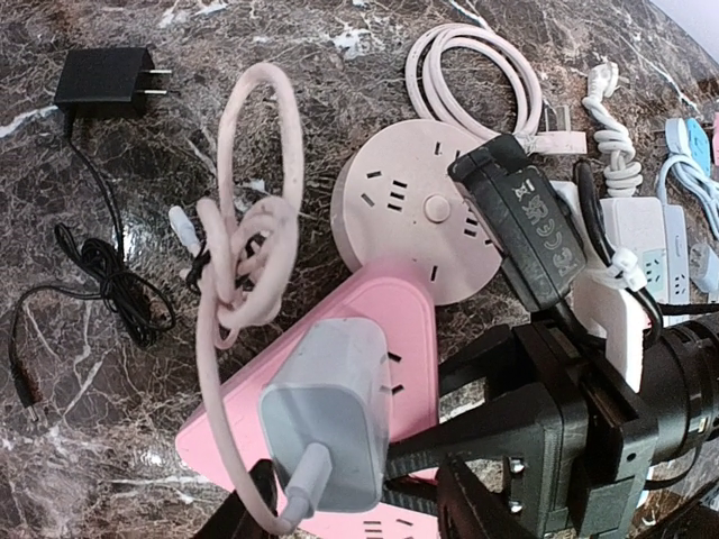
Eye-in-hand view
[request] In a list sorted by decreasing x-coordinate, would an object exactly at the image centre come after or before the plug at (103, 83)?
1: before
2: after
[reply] 1: before
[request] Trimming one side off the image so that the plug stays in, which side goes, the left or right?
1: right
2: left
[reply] 1: right
